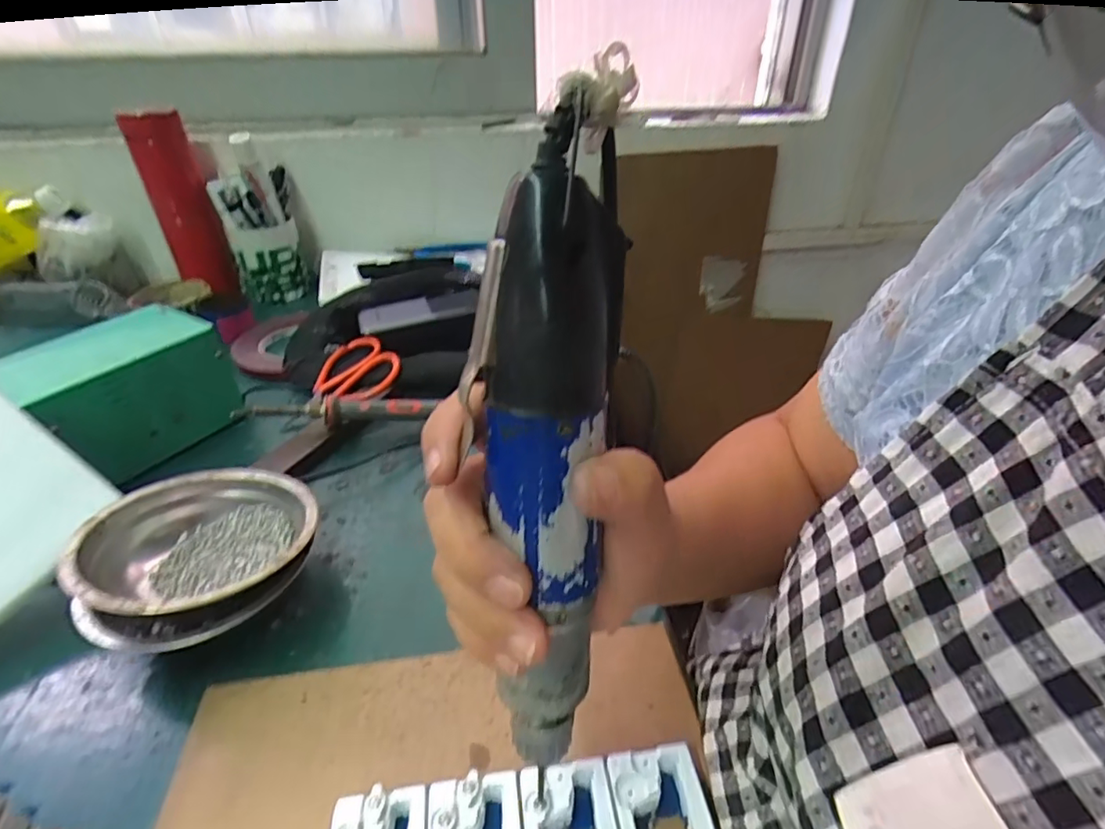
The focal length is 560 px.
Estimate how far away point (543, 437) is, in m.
0.172
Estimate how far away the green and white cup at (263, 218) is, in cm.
68.9
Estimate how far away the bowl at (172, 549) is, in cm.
35.8
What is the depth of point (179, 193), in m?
0.650
